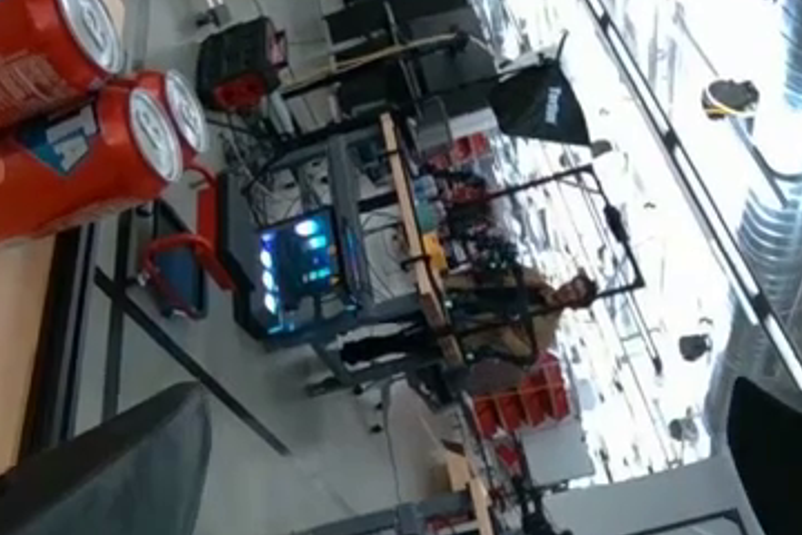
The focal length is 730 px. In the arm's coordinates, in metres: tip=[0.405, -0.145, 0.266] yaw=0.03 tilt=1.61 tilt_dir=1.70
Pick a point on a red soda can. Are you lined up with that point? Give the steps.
Red soda can: at (170, 88)
Spot straight below the gripper: left of the image
Error right in the image ≈ -0.100 m (as if seen from straight overhead; perspective puts the point's pixel right of the landing spot)
Error up in the image ≈ 0.363 m
Image right, in the arm's axes = (cos(yaw), sin(yaw)) = (cos(0.03), sin(0.03)) = (1.000, 0.030)
Image up, in the arm's axes = (-sin(yaw), cos(yaw)) = (-0.030, 1.000)
Move = error right × image right + error up × image up = -0.100 × (1.000, 0.030) + 0.363 × (-0.030, 1.000) = (-0.111, 0.360) m
New position = tip + move = (0.405, -0.145) + (-0.111, 0.360) = (0.294, 0.215) m
Distance to move = √((-0.111)² + 0.360²) = 0.377 m
Lined up (within 0.02 m)? 0.377 ≥ 0.02, so no
